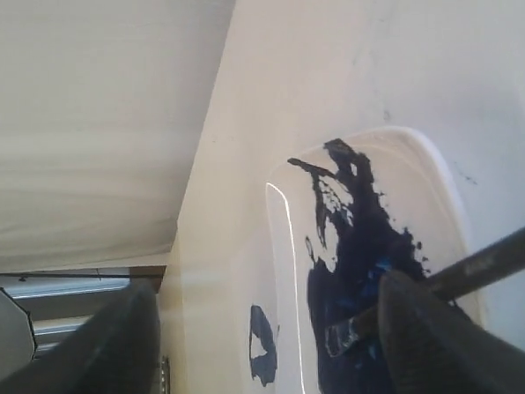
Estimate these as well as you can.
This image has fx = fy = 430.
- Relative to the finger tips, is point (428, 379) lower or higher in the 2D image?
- Lower.
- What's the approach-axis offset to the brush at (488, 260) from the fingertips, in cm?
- 1.9 centimeters.
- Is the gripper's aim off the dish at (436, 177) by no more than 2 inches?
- No.
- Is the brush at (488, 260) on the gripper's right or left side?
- Right.
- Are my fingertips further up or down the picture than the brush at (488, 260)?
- Down.
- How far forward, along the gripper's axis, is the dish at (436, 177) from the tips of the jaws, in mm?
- 85 millimeters.
